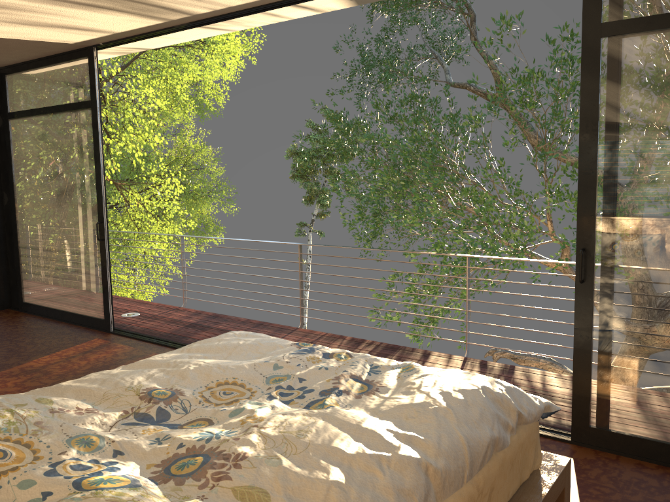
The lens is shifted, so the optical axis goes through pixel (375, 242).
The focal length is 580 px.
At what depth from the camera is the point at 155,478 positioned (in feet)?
4.78

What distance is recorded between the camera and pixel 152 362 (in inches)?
93.9

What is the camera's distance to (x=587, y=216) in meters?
2.78

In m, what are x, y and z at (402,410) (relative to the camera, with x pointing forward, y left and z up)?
(1.88, -0.09, -0.55)

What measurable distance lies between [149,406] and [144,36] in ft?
11.7

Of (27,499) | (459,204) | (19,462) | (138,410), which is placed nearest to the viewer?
(27,499)

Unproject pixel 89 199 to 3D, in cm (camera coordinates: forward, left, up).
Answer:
(516, 255, 39)

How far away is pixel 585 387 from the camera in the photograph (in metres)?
2.86

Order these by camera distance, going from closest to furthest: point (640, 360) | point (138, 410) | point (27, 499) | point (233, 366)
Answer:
point (27, 499), point (138, 410), point (233, 366), point (640, 360)

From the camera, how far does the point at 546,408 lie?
2203 millimetres

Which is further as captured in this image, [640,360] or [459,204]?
[459,204]

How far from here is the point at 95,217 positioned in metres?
5.13

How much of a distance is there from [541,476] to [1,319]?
5.61 m

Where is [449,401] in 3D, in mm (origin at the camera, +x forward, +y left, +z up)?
(1912, -243, -527)

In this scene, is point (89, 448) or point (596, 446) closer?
point (89, 448)

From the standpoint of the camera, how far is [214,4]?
3.61 metres

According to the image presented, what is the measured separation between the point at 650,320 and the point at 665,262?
0.28 m

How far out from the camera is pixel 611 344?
2779 mm

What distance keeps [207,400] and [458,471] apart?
910 mm

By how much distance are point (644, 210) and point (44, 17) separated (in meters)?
3.58

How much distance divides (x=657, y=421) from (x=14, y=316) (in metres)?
5.87

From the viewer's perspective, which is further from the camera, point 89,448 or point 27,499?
point 89,448

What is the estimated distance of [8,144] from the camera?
5.86 meters
